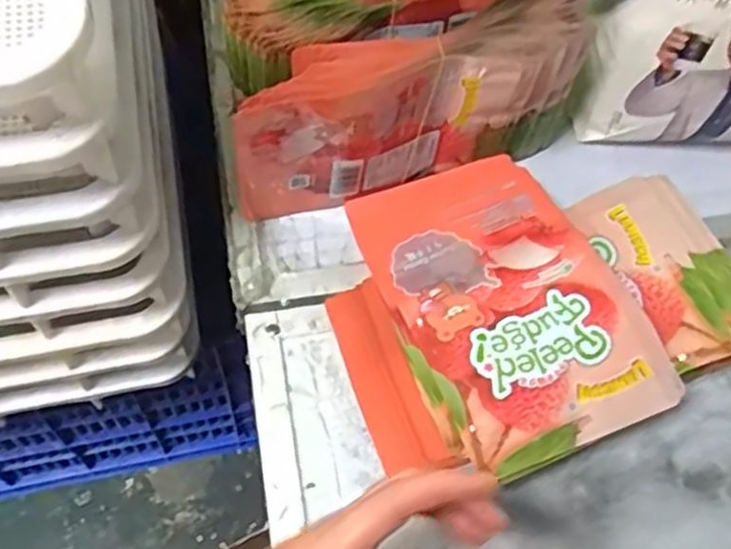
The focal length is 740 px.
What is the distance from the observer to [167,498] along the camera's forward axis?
3.768 ft

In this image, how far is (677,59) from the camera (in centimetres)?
60.8

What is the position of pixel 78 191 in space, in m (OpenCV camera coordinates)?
(-0.191, -0.055, 0.495)

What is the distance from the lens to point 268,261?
629mm

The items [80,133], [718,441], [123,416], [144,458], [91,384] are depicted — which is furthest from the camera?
[144,458]

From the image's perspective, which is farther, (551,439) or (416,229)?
(416,229)

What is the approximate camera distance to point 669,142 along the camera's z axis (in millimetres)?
693

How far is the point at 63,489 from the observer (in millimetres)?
1126

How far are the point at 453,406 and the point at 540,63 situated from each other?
0.262 meters

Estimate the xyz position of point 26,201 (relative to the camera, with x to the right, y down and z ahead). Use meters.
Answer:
(-0.221, -0.048, 0.484)

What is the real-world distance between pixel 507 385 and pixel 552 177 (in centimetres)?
26.7

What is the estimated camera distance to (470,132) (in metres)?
0.622

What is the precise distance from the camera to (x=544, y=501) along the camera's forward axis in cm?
54.2

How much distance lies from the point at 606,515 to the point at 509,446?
3.99 inches

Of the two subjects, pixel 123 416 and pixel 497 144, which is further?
pixel 123 416

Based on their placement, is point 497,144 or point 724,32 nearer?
point 724,32

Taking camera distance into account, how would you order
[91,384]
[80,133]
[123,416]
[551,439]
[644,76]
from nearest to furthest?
[80,133] < [551,439] < [644,76] < [91,384] < [123,416]

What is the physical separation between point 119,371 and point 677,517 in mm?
502

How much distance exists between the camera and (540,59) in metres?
0.555

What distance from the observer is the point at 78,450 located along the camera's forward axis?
3.441 feet

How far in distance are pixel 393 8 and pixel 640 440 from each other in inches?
14.87

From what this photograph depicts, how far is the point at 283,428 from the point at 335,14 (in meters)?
0.310

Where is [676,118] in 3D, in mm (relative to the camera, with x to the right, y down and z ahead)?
(273, -138, 656)
